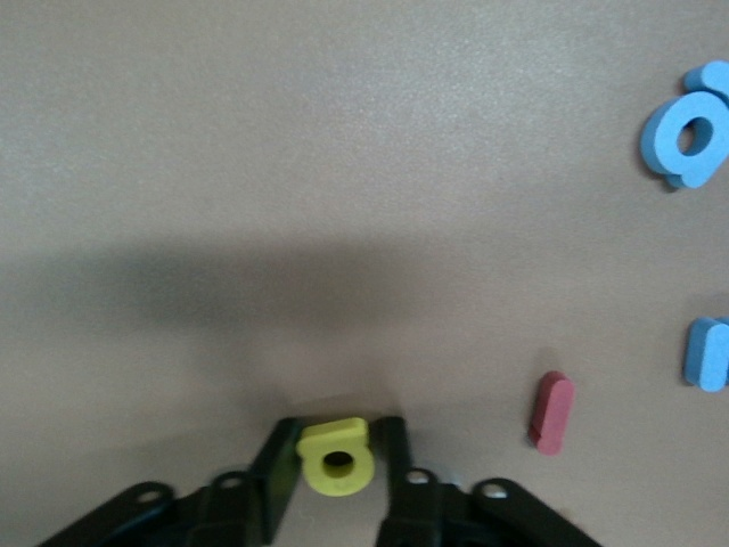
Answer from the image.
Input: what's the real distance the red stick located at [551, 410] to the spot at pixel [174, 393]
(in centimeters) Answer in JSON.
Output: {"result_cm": 12.9}
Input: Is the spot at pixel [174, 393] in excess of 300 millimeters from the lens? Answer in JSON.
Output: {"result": false}
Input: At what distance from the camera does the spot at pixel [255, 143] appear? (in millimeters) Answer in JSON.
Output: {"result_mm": 134}
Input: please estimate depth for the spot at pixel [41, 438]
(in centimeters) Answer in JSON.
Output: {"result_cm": 15.2}
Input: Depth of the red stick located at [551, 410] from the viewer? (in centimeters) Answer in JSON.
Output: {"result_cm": 15.0}
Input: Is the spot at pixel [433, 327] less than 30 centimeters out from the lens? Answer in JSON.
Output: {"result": true}
